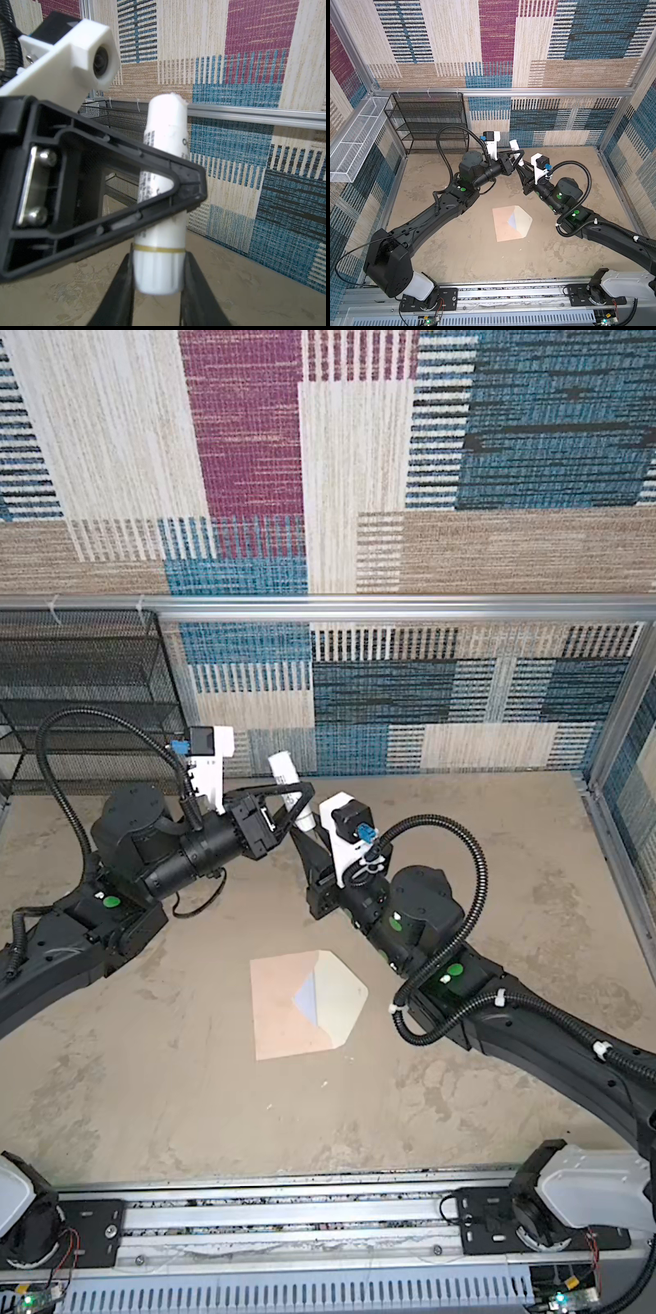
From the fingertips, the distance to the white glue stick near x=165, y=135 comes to six centimetres.
